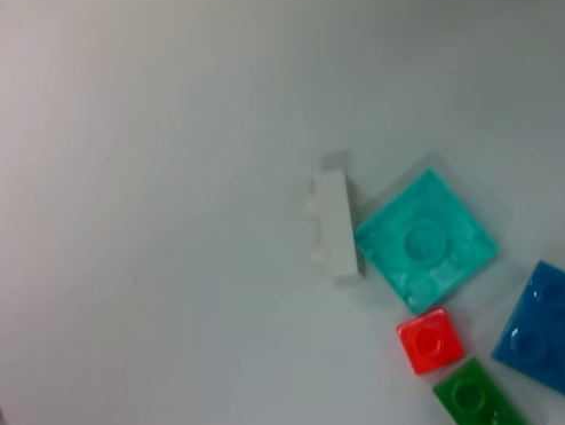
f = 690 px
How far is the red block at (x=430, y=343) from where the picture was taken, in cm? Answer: approximately 20.3 centimeters
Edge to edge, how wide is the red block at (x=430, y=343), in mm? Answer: approximately 15 millimeters
